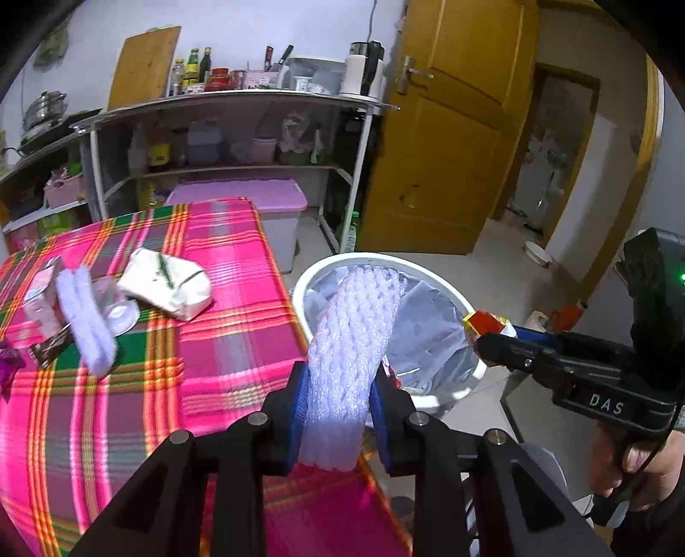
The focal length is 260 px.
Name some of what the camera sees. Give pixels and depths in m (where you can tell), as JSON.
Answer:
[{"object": "white foam net sleeve", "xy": [353, 339]}, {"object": "pink-lidded storage box", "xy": [266, 206], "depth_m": 0.837}, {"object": "white trash bin", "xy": [428, 268]}, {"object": "white packet", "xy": [165, 289], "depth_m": 0.191}, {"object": "plaid tablecloth", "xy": [223, 356], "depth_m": 0.186}, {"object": "yellow wooden door", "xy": [450, 142], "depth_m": 1.007}]

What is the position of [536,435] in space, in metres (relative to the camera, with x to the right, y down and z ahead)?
(0.645, 0.444, 0.593)

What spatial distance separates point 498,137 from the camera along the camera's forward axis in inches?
40.05

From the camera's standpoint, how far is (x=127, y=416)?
4.99 inches

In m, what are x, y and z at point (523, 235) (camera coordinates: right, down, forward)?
(2.070, -0.729, 2.373)

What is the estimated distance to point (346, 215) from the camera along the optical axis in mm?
1032

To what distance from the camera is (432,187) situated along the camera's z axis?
3.810 ft

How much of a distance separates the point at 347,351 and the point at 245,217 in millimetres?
318

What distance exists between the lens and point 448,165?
3.589 feet

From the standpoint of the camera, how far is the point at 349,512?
11.7 cm

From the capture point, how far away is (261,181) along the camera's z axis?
1014 millimetres

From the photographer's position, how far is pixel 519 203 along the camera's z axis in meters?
2.396

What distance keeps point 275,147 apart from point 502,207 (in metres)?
2.459

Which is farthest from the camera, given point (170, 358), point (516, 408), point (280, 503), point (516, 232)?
point (516, 232)

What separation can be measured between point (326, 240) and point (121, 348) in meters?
1.249

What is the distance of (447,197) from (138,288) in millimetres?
1385

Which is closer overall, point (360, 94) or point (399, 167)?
point (360, 94)

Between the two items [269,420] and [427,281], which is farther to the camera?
[427,281]
